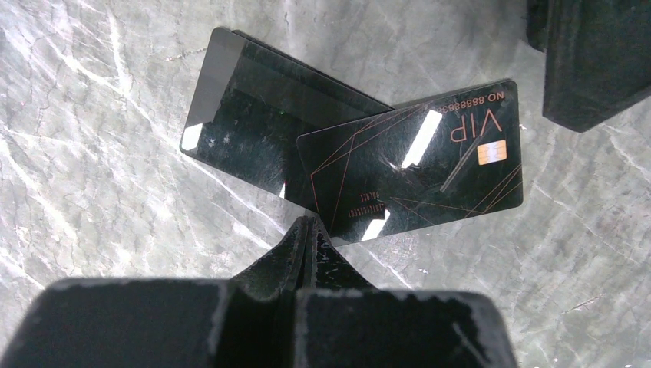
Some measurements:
The gap between the jaw tips and the black card located at column 414, row 168 is about 5.1 centimeters.
